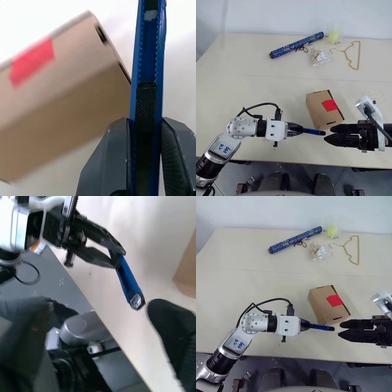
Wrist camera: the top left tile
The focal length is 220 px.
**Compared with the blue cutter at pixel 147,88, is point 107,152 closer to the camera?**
Yes

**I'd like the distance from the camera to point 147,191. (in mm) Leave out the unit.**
84

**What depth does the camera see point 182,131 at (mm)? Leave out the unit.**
73

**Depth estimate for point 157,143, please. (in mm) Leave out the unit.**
86

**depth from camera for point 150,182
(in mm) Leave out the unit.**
84

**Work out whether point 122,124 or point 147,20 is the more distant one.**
point 147,20

